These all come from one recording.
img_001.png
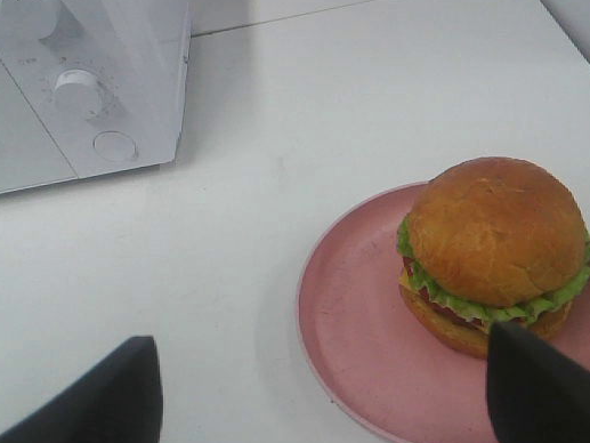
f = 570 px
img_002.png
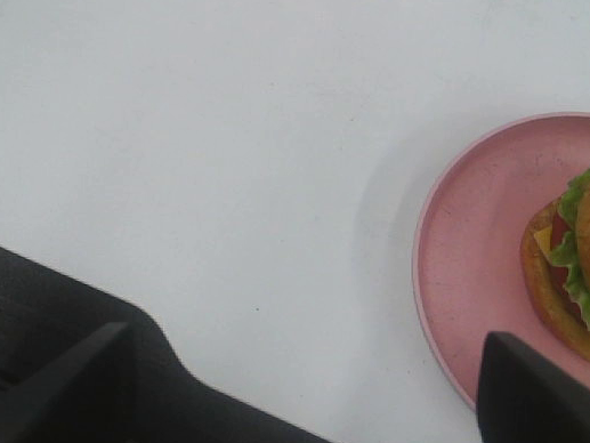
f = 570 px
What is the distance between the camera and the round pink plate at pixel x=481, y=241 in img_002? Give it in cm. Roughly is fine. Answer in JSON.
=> {"value_cm": 34}
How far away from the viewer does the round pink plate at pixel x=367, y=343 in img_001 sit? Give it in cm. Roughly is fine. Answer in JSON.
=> {"value_cm": 39}
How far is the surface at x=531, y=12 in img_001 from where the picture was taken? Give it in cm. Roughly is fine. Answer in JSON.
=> {"value_cm": 63}
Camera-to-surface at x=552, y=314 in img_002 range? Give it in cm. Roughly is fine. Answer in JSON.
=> {"value_cm": 30}
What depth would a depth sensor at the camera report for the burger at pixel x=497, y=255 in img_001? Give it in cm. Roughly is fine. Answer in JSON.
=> {"value_cm": 31}
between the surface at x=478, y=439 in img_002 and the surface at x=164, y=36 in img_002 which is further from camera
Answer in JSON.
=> {"value": "surface at x=164, y=36 in img_002"}
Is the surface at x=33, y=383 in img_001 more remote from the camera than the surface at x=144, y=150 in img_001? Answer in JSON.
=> {"value": false}
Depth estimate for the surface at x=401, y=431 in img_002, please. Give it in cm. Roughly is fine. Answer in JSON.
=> {"value_cm": 31}
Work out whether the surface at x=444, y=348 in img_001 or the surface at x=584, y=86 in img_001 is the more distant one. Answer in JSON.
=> {"value": "surface at x=584, y=86 in img_001"}
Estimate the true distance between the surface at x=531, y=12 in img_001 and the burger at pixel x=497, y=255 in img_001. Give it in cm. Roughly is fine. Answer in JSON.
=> {"value_cm": 44}
